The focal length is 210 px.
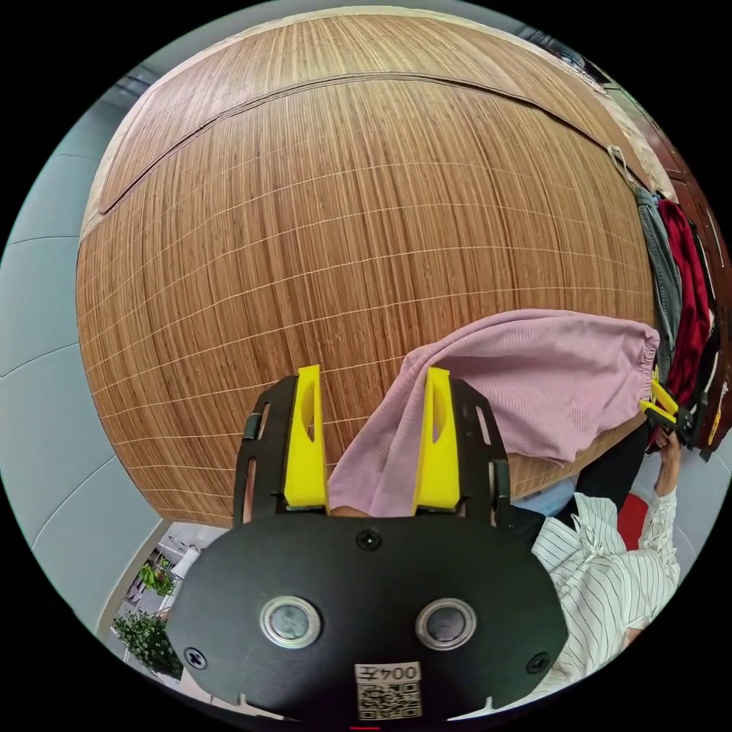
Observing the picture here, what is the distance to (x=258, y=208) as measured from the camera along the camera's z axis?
0.268 m

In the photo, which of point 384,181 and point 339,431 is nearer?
point 384,181

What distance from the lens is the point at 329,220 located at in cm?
28.0

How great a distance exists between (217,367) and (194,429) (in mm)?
198

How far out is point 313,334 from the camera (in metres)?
0.335

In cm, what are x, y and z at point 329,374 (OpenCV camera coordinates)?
(-6.4, 0.2, 35.3)

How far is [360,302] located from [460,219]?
0.215 metres

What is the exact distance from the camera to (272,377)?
357 mm

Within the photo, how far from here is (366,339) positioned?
33.7cm

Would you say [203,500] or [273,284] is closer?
[273,284]

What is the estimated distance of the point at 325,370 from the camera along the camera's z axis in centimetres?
34.9

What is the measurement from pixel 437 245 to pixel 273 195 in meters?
0.282

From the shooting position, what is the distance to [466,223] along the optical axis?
10.89 inches

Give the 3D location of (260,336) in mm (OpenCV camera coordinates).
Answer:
(-183, -61, 336)

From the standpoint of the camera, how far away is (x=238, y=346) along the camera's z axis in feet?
1.121

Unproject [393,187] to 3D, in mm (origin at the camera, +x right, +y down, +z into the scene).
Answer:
(39, -290, 261)

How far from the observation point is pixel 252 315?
32.5 cm

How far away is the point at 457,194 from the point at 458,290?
0.169m

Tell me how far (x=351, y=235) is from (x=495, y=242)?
9.40 inches

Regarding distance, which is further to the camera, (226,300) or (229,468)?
(229,468)

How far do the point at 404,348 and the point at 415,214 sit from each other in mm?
216
